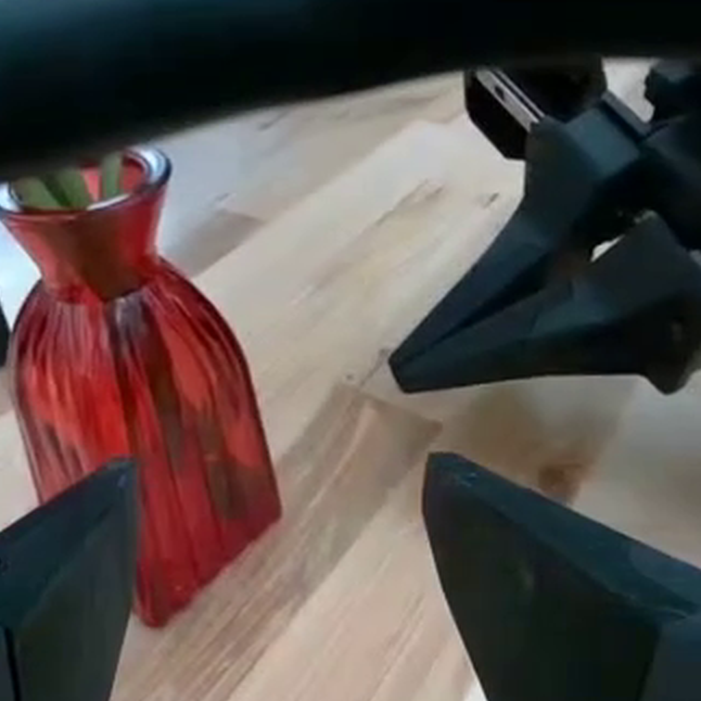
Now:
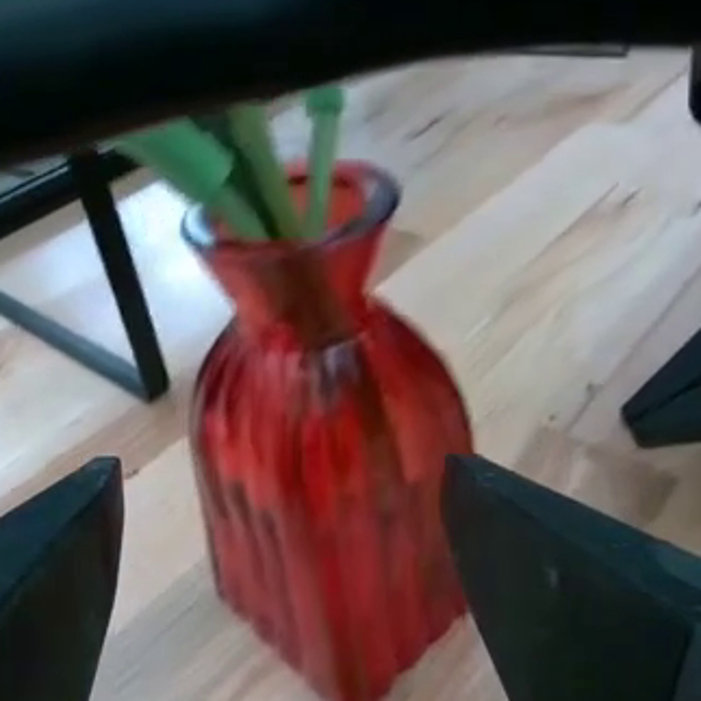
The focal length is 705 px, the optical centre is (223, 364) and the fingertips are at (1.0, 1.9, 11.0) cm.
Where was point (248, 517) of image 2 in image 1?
[60, 453]
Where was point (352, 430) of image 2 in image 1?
[139, 375]
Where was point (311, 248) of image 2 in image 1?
[92, 211]
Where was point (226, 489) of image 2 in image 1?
[41, 430]
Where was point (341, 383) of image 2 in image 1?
[128, 333]
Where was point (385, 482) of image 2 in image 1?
[169, 423]
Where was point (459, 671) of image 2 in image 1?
[249, 583]
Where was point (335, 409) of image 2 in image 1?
[124, 357]
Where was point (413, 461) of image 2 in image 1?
[193, 404]
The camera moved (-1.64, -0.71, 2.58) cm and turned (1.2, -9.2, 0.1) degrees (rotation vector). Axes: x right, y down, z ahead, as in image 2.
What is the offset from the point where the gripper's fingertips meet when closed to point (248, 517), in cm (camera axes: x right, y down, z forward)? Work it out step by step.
Match in image 1: (60, 453)
Lens distortion: small
Corrected for the turn = (60, 453) rotated by (-1.2, 9.2, -0.1) degrees = (176, 466)
Shift in x = 176 - 248 = -72 px
Pixels from centre = 176 - 223 = -47 px
Depth = (focal length * move right - pixels from centre * move ahead) / shift = (705 * (-1.64) - (-47) * 2.58) / (-72) = (-1156.2 - (-121.26)) / (-72) = -1034.94 / (-72) = 14.4 cm
Right of the camera = (x - centre x) * depth / focal length = (248 - 223) * 14.4 / 705 = 0.5 cm
Down from the camera = (y - centre y) * depth / focal length = (517 - 364) * 14.4 / 705 = 3.1 cm
Offset = (right, down, depth) - fingertips = (0.5, 3.1, 14.4) - (1.0, 1.9, 11.0) = (-0.5, 1.2, 3.4) cm
Between the fingers? no
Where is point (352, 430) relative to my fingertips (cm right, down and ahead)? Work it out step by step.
Match in image 1: (139, 375)
Lens distortion: small
Corrected for the turn = (139, 375) rotated by (-1.2, 9.2, -0.1) degrees = (253, 390)
Shift in x = 253 - 352 = -99 px
Pixels from centre = 253 - 223 = 30 px
Depth = (focal length * move right - pixels from centre * move ahead) / shift = (705 * (-1.64) - 30 * 2.58) / (-99) = (-1156.2 - 77.4) / (-99) = -1233.6 / (-99) = 12.5 cm
Right of the camera = (x - centre x) * depth / focal length = (352 - 223) * 12.5 / 705 = 2.3 cm
Down from the camera = (y - centre y) * depth / focal length = (430 - 364) * 12.5 / 705 = 1.2 cm
Offset = (right, down, depth) - fingertips = (2.3, 1.2, 12.5) - (1.0, 1.9, 11.0) = (1.3, -0.7, 1.5) cm
Between the fingers? no
